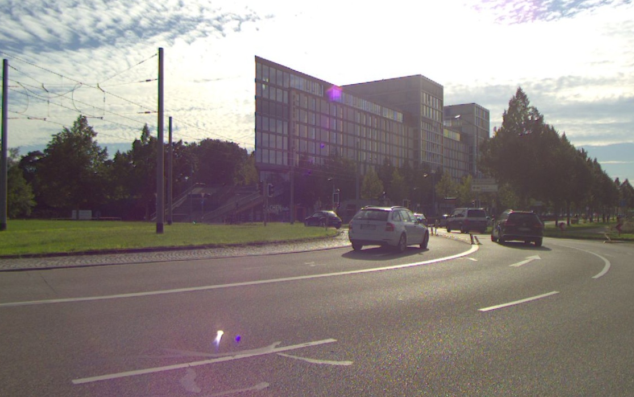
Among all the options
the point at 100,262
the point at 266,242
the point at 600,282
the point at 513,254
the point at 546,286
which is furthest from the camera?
the point at 266,242

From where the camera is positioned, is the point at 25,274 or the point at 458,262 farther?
the point at 458,262

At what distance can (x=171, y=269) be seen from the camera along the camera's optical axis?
38.1 ft

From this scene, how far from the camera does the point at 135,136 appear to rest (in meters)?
71.6

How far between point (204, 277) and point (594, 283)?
24.6ft

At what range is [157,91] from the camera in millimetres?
26809

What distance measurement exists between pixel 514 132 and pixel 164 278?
56.2 m

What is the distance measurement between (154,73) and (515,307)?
22.8 metres

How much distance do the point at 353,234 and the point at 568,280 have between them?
24.6ft

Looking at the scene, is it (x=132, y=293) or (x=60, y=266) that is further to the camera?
(x=60, y=266)

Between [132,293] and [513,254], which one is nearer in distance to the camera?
[132,293]

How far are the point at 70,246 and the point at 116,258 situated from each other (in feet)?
7.13

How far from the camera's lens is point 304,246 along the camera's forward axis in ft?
59.4

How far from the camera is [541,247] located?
2065 cm

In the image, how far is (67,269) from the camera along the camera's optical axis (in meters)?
11.3

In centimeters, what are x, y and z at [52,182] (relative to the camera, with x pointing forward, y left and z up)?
(6745, 3254, 190)

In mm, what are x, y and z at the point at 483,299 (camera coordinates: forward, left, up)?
(8870, -2589, -1523)

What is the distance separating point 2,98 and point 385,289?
87.2 feet

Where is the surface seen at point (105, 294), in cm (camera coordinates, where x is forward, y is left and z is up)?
(865, 332, -144)

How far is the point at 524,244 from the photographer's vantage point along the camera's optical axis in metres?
22.0

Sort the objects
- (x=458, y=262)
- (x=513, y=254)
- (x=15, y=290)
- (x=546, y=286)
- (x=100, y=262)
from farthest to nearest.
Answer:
(x=513, y=254) → (x=458, y=262) → (x=100, y=262) → (x=546, y=286) → (x=15, y=290)

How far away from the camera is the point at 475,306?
830 centimetres

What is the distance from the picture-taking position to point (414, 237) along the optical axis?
66.3 feet
